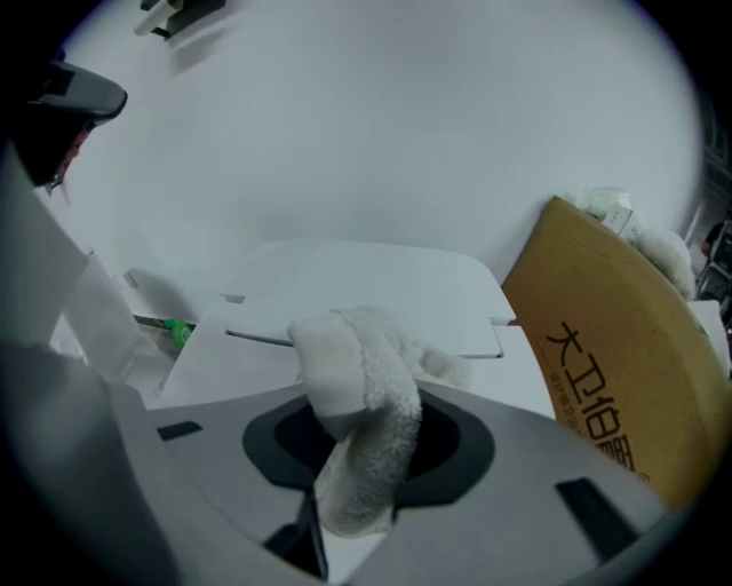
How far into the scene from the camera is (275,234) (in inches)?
14.06

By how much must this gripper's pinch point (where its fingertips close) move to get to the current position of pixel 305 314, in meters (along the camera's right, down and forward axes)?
(-0.061, -0.031, 0.071)

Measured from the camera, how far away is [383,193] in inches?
12.15

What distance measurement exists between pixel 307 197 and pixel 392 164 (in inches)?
6.96

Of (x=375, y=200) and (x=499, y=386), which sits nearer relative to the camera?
(x=499, y=386)

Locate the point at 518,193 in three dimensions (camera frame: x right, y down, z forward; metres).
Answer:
(0.335, -0.224, 0.283)

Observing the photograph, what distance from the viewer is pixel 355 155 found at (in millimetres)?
259

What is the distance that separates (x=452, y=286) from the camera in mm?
221

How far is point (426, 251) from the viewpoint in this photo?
0.913 feet

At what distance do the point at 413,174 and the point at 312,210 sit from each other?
211 mm

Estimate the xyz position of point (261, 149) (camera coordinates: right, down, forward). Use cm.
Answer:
(-20.2, -27.0, 23.5)

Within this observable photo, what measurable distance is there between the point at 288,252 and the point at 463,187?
13.94 inches

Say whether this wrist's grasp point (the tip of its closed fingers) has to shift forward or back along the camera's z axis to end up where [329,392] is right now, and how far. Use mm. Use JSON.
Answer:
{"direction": "back", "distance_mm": 35}

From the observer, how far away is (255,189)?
0.29m

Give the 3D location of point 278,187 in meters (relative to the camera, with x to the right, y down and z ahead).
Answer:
(-0.181, -0.212, 0.289)

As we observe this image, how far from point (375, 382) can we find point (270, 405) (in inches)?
1.95

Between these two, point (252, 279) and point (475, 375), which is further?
point (252, 279)

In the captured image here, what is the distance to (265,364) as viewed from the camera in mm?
136

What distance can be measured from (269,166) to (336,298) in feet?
0.98

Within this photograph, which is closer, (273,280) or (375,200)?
(273,280)

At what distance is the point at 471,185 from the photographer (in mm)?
287

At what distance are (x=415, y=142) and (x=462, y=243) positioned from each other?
0.803ft

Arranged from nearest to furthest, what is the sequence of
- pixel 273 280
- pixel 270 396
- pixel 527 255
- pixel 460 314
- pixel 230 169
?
pixel 270 396, pixel 460 314, pixel 273 280, pixel 230 169, pixel 527 255

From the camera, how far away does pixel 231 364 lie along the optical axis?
5.14 inches

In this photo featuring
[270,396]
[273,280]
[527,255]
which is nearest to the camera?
[270,396]

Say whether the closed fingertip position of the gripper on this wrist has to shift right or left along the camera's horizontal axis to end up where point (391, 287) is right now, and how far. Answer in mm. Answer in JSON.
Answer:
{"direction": "right", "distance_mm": 35}

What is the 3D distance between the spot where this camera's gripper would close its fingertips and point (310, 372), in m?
0.04
